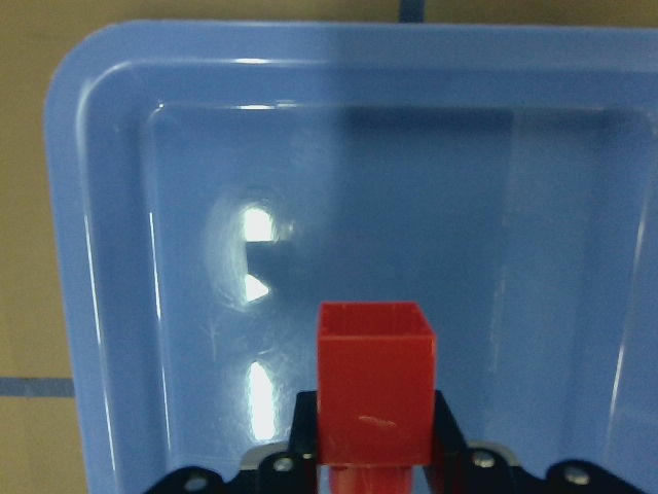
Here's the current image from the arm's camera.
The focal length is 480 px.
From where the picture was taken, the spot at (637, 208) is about 0.207m away.
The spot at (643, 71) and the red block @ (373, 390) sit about 0.152m from each other.
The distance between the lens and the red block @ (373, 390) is 0.125m.
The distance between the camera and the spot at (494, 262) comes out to 0.212m.
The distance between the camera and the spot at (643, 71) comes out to 0.173m.
